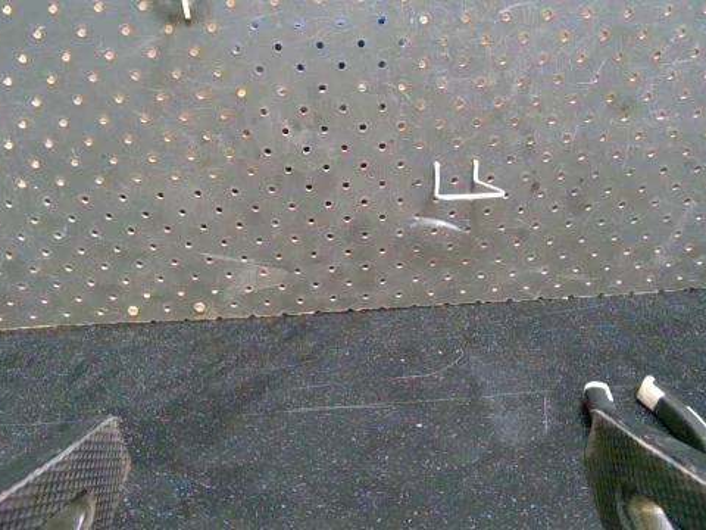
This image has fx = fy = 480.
- What is the distance between the camera and point (664, 318)?
- 368 millimeters
- Under 100 millimeters from the camera, point (303, 436)?
- nope
- Order point (496, 443) and point (341, 147) by distance to the camera: which is closest?
- point (496, 443)
- Taking depth into account, what's the distance between point (596, 398) and point (664, 318)?
- 117 millimeters
- Check whether the distance from the camera to point (596, 398) exceeds 600 millimeters.
- nope
